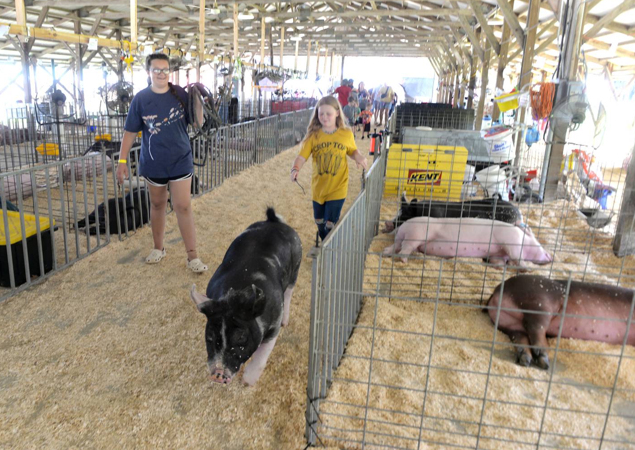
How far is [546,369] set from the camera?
2693 mm

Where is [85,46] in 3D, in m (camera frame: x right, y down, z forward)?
(-6.83, -5.25, 13.87)

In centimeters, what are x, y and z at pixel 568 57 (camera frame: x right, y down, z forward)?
(298, -198, 563)

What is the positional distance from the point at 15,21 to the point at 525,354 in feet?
47.8

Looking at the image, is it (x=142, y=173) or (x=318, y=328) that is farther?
(x=142, y=173)

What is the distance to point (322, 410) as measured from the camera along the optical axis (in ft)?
7.43

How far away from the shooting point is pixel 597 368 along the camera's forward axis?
2.65 meters

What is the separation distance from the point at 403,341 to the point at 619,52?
43.0 feet

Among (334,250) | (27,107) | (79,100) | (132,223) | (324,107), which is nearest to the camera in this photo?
(334,250)

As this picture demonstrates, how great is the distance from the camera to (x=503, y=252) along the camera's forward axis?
4245 millimetres

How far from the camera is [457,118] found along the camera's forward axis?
35.5 feet

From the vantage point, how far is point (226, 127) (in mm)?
7372

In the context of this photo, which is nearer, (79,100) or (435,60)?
(79,100)

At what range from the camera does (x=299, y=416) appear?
2.31 m

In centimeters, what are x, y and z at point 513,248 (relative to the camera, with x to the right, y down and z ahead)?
(173, 21, 419)

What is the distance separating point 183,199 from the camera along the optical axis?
3804 millimetres

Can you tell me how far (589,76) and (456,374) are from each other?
616 inches

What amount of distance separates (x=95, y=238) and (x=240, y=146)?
3981 mm

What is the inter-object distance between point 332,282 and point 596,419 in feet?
4.60

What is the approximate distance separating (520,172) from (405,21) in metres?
10.1

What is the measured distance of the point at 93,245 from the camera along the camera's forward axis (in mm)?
4628

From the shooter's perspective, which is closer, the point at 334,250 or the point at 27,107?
the point at 334,250

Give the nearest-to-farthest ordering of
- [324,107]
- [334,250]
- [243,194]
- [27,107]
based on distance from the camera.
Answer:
[334,250]
[324,107]
[243,194]
[27,107]
